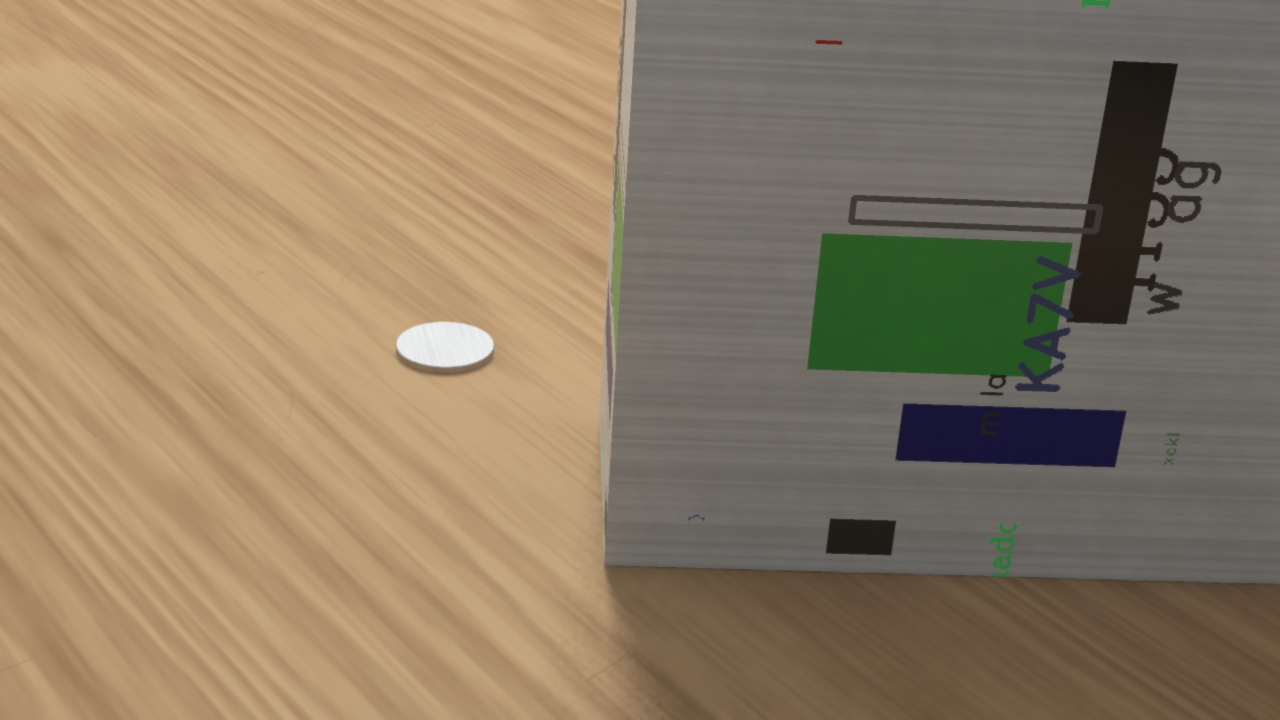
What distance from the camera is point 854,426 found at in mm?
366

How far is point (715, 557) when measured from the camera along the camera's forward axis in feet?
1.245

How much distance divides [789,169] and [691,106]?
0.022 metres

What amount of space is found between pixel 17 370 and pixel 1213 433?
0.265 meters

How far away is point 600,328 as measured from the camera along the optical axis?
474 mm

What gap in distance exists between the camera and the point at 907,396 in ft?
1.193

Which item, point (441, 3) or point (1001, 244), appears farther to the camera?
point (441, 3)

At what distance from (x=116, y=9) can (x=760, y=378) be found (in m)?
0.399

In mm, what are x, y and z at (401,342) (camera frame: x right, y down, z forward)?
(-58, -4, 457)

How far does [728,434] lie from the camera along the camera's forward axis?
0.366 m

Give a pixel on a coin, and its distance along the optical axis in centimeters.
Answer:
[444,347], 45.6 centimeters

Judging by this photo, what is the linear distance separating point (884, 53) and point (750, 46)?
0.93 inches

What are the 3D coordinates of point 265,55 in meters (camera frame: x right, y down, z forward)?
(-0.127, -0.103, 0.640)

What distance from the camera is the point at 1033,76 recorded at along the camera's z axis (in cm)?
33.4

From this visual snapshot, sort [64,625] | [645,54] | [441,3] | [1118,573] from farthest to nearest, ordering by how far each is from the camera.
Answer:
[441,3], [1118,573], [64,625], [645,54]

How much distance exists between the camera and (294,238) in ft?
1.677

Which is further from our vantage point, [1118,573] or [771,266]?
[1118,573]

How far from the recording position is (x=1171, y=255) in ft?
1.154
